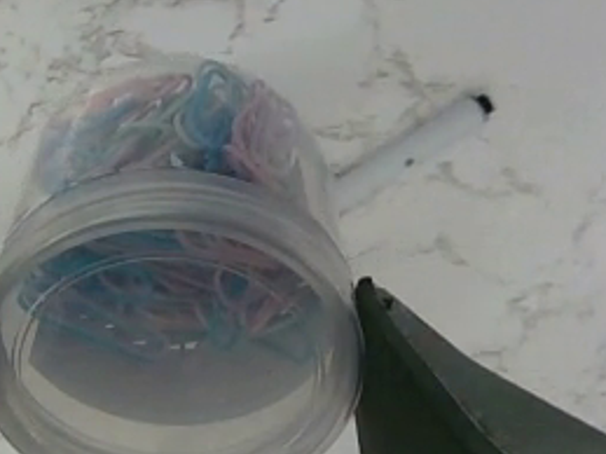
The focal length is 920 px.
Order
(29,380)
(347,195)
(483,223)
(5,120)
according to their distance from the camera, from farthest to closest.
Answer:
(483,223) > (347,195) > (5,120) > (29,380)

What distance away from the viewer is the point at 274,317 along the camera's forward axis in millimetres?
151

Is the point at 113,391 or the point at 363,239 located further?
the point at 363,239

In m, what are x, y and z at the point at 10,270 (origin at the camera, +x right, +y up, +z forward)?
(-0.045, -0.007, 0.138)

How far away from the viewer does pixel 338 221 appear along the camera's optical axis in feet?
1.02

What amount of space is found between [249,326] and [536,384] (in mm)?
236

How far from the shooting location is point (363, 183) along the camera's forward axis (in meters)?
0.30

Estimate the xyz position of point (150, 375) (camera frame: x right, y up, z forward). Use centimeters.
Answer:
(-2.6, -2.6, 15.8)

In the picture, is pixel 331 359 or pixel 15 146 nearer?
pixel 331 359

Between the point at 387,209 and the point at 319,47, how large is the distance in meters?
0.06

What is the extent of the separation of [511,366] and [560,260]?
0.144 feet

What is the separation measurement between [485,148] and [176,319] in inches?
7.49

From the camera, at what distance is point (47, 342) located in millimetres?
150

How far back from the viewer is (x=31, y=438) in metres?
0.15

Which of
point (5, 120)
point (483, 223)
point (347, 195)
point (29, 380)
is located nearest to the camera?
point (29, 380)

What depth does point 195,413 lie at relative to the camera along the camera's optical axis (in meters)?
0.16

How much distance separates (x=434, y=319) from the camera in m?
0.34

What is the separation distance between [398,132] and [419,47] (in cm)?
2.8

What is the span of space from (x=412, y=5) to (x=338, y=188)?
63mm

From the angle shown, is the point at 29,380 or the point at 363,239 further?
the point at 363,239

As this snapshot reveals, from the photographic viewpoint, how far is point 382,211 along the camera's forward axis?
1.035ft

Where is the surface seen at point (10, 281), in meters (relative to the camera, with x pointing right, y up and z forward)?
(-0.046, -0.009, 0.139)

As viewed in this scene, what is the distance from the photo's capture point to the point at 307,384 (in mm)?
155
